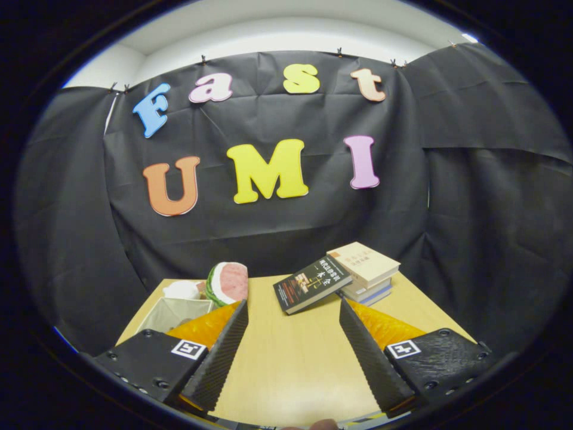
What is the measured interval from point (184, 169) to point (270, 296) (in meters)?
0.783

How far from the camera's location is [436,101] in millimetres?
611

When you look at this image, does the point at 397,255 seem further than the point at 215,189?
Yes

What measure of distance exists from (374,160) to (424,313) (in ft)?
2.725

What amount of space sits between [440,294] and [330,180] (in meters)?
1.043

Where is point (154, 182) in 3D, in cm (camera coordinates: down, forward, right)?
(-20.0, 83.3, -71.1)

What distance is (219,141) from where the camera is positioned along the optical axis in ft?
2.669

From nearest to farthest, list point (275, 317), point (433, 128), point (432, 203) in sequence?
point (275, 317)
point (433, 128)
point (432, 203)

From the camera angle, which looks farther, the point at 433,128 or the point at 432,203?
the point at 432,203

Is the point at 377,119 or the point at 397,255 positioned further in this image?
the point at 397,255

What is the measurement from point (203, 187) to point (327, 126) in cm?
69.3

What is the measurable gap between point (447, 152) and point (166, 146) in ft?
4.893

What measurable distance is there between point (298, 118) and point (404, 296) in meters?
0.992

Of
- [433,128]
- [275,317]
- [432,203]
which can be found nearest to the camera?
[275,317]

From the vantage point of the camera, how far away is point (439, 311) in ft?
1.320

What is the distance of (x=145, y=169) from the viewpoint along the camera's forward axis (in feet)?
2.659

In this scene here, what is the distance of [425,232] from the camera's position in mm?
953

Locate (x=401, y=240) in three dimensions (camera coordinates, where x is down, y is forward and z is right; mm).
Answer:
(175, 982, 675)

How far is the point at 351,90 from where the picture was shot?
784 millimetres

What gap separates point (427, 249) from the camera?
0.939m

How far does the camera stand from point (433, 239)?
886mm

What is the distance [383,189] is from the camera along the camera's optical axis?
3.035ft

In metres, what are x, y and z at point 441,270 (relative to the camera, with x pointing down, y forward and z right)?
(0.373, 0.808, 0.903)
